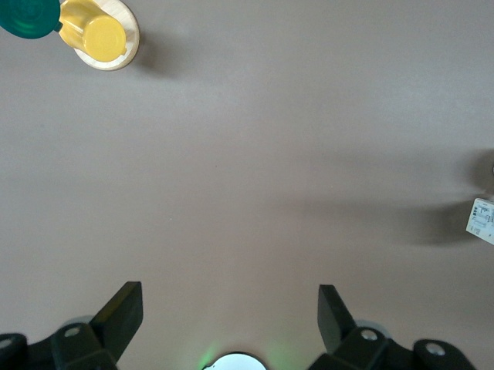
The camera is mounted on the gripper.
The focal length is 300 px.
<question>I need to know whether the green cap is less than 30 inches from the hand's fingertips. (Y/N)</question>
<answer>Y.</answer>
